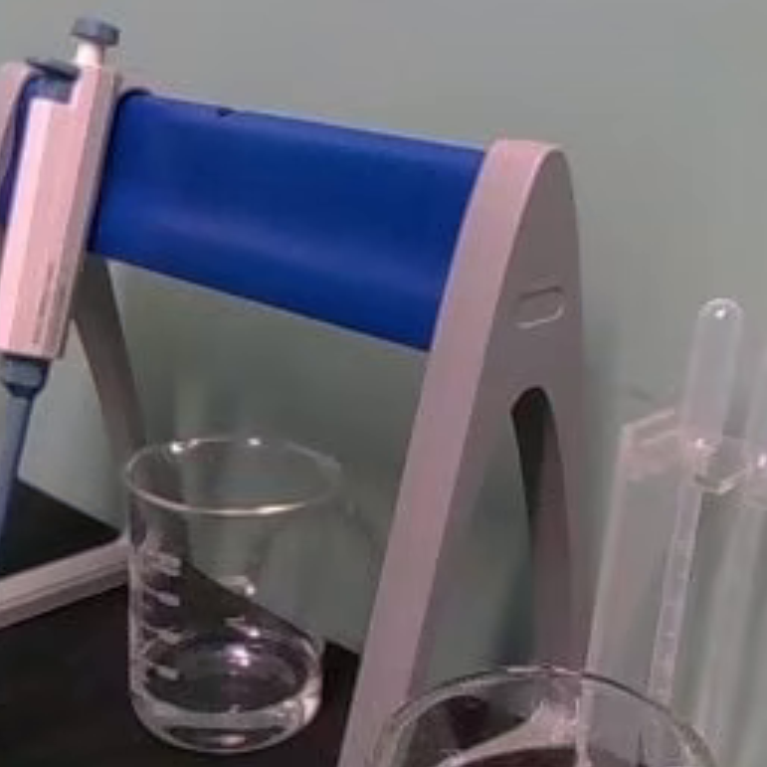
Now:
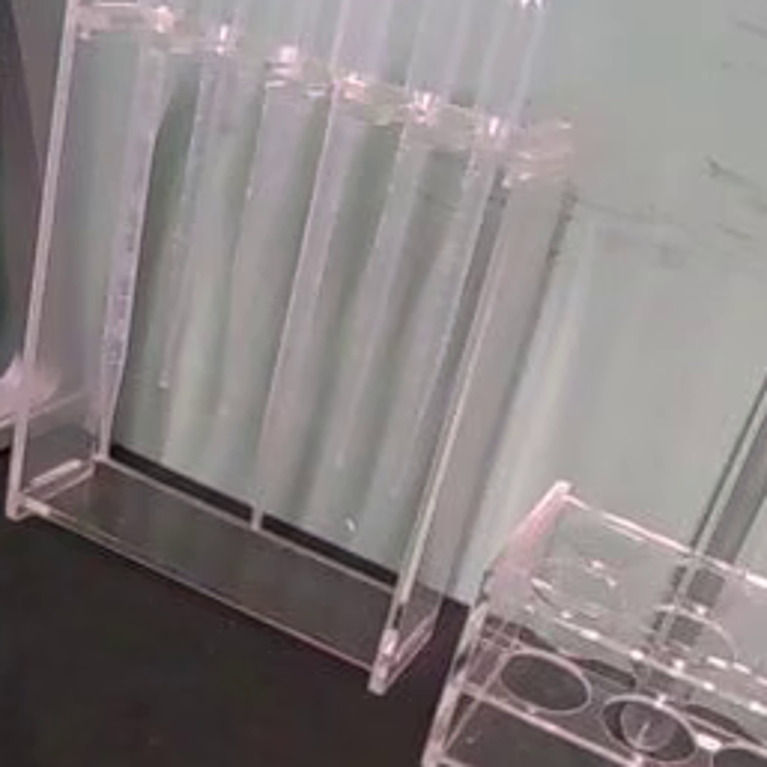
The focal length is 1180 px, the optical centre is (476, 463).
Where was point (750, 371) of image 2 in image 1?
out of view
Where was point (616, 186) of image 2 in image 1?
out of view
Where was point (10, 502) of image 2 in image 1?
out of view
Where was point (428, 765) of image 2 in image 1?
out of view
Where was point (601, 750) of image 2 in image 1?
out of view
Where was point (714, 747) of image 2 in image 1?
out of view
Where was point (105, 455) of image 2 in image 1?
out of view
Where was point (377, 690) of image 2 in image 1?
out of view
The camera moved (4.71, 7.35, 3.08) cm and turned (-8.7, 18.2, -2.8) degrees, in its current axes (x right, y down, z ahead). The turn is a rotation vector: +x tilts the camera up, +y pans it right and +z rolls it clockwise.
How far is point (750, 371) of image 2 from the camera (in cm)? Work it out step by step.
Match in image 1: out of view, so can't triangulate
Estimated depth: about 38.2 cm
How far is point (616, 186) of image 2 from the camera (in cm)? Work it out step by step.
Match in image 1: out of view, so can't triangulate
Estimated depth: about 37.9 cm
